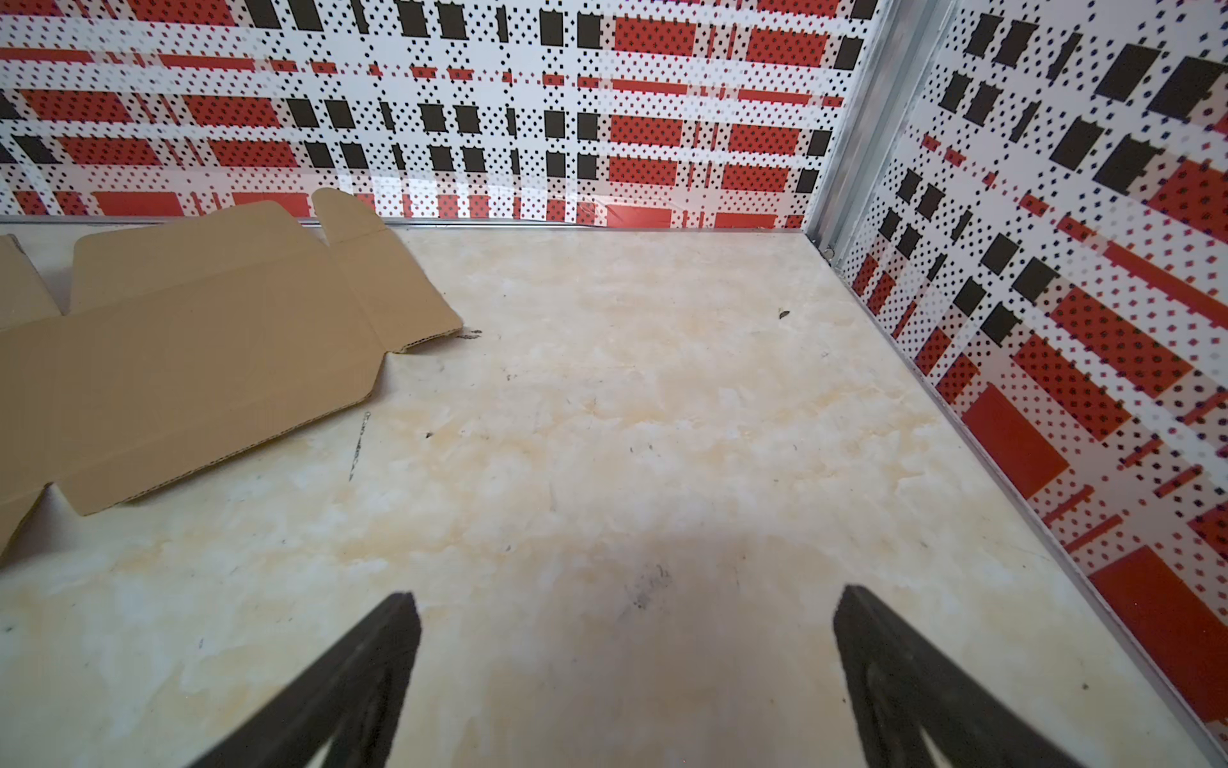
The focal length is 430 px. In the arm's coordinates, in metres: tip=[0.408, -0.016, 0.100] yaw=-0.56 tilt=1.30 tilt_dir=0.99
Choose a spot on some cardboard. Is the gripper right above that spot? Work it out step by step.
Cardboard: at (228, 329)
Going straight down, the gripper lands at: (600, 724)
Error right in the picture ≈ -0.249 m
Error up in the picture ≈ 0.193 m
Picture right, in the arm's axes = (cos(yaw), sin(yaw)) = (cos(-0.56), sin(-0.56)) = (0.847, -0.531)
Picture up, in the arm's axes = (-sin(yaw), cos(yaw)) = (0.531, 0.847)
Move = error right × picture right + error up × picture up = -0.249 × (0.847, -0.531) + 0.193 × (0.531, 0.847) = (-0.108, 0.296) m
Target = tip + move = (0.408, -0.016) + (-0.108, 0.296) = (0.300, 0.280) m
Distance to move = √((-0.108)² + 0.296²) = 0.315 m
Lined up (within 0.02 m)? 0.315 ≥ 0.02, so no
